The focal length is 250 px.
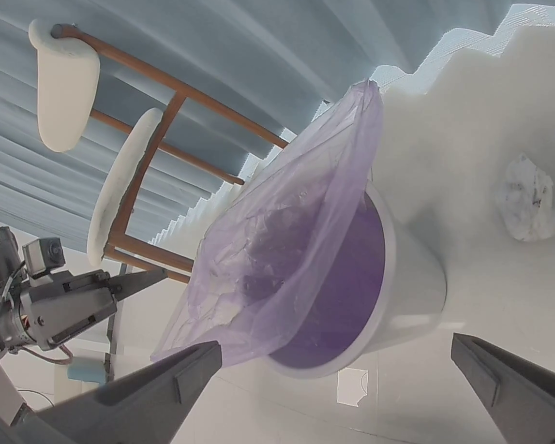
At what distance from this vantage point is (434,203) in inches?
15.45

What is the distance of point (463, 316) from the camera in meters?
0.296

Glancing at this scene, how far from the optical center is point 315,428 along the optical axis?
43.0cm

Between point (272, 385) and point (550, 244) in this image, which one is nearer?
point (550, 244)

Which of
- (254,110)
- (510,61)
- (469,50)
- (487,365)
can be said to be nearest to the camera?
(487,365)

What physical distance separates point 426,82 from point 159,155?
94.9 centimetres

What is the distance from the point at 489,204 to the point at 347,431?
19.19 inches

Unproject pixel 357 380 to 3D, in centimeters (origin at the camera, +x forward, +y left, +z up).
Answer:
(39.9, -13.5, -29.6)

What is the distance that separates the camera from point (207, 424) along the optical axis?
2.448ft

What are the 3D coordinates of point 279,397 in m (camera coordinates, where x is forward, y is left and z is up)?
(0.536, 0.012, -0.419)

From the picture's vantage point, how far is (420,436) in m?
0.273

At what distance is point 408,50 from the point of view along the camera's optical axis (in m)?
0.440

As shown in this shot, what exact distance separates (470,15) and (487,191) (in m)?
0.416

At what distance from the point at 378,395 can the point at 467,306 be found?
219mm

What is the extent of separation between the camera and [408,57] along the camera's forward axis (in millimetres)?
451

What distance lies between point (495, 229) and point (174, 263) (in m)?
0.584

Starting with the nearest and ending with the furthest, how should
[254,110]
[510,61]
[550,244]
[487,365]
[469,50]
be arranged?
[487,365] → [550,244] → [510,61] → [469,50] → [254,110]

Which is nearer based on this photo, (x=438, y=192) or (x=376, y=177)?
(x=438, y=192)

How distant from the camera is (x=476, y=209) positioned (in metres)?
0.325

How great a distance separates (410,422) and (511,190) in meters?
0.396

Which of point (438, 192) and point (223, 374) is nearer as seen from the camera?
point (438, 192)

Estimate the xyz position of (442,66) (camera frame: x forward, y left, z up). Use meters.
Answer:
(0.460, -0.381, 0.386)

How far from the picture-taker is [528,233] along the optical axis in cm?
23.0
